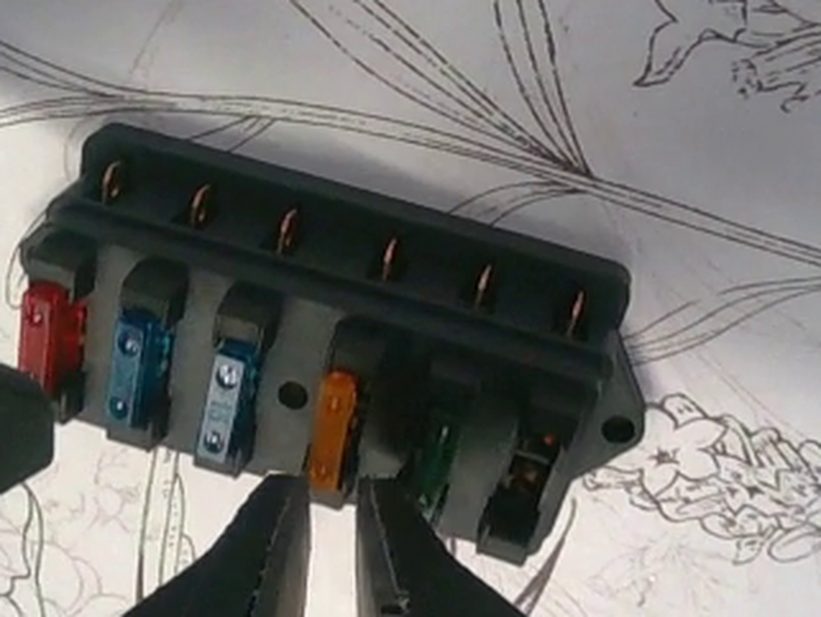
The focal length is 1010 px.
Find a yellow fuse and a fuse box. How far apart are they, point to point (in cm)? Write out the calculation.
Yellow fuse: at (341, 390), depth ≈ 15.2 cm
Fuse box: at (244, 313), depth ≈ 15.3 cm
Difference in the image plane ≈ 1.9 cm
Depth difference = 15.3 − 15.2 = 0.1 cm
Distance = √(difference in the image plane² + depth difference²) = √(1.9² + 0.1²) = 1.9 cm
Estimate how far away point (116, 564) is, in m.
0.223
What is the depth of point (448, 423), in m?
0.151
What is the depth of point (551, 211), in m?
0.165
